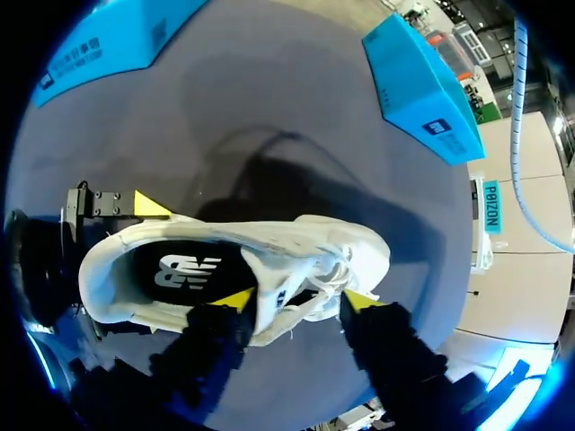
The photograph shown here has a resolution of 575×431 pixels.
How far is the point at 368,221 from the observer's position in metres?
0.27

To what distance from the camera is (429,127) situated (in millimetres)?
287

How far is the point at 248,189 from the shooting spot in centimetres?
19.6

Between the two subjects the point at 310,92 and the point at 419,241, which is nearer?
the point at 310,92

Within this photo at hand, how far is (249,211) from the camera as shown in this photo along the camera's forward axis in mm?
196

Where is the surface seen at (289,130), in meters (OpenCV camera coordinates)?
(-0.013, -0.113, 0.218)

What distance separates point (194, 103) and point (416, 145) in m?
0.43

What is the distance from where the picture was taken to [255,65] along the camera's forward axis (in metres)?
0.20

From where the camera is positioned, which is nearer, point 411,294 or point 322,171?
point 322,171

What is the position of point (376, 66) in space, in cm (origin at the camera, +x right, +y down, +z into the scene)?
(17.0, -34.2, 29.0)

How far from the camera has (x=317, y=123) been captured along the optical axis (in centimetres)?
23.6

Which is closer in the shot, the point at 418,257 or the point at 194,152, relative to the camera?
the point at 194,152

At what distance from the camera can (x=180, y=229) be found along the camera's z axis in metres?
0.12

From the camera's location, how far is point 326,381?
23.2 centimetres

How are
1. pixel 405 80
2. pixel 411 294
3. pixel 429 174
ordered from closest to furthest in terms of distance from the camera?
pixel 405 80 → pixel 411 294 → pixel 429 174

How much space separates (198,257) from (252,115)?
170mm

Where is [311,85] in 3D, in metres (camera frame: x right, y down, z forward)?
(0.017, -0.206, 0.235)

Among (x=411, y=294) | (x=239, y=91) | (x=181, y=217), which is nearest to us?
(x=181, y=217)

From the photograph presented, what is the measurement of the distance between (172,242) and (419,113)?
0.41m

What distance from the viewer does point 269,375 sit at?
0.637ft

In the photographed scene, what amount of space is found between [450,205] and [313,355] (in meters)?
0.53

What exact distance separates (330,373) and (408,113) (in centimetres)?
47.6

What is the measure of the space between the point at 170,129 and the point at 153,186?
0.07 metres
